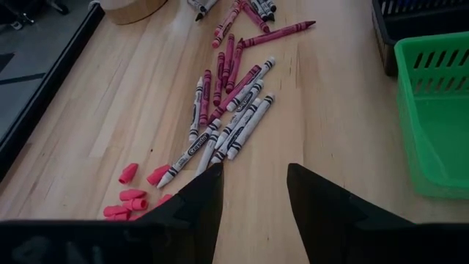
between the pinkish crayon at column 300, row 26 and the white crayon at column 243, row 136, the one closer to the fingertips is the white crayon.
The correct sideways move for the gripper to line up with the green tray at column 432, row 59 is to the right.
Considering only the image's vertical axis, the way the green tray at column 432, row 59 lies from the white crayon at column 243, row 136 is up.
